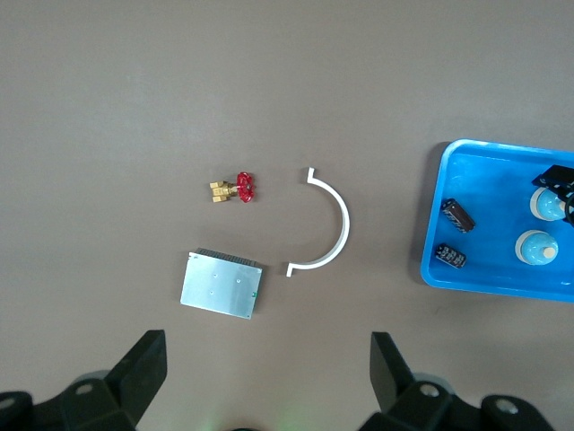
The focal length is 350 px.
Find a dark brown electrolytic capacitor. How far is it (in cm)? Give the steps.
Pixel: (451, 208)
Opposite edges: (444, 201), (471, 230)
Apparent size = √((471 - 444)² + (230 - 201)²) = 40 px
Physical size ≈ 6.9 cm
Depth = focal length · physical size / apparent size = 350 · 6.9 / 40 = 60.4 cm
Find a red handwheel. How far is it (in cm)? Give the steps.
Pixel: (246, 188)
Opposite edges: (240, 172), (250, 200)
Apparent size = √((250 - 240)² + (200 - 172)²) = 30 px
Physical size ≈ 4.9 cm
Depth = focal length · physical size / apparent size = 350 · 4.9 / 30 = 57.2 cm
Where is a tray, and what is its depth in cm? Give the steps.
Pixel: (489, 175)
Opposite edges: (496, 293), (512, 145)
Apparent size = √((512 - 496)² + (293 - 145)²) = 149 px
Physical size ≈ 26.2 cm
Depth = focal length · physical size / apparent size = 350 · 26.2 / 149 = 61.5 cm
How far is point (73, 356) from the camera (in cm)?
67.5
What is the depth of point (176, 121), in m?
0.600
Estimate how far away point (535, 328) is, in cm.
67.2
